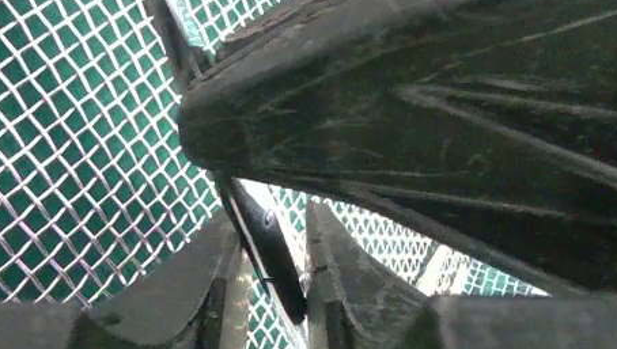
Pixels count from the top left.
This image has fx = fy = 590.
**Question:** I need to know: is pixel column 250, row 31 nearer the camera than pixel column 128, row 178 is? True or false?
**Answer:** true

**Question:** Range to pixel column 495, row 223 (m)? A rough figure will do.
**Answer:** about 0.08 m

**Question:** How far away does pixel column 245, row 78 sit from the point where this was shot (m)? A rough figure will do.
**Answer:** about 0.07 m

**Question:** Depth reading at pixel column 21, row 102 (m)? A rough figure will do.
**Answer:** about 0.11 m

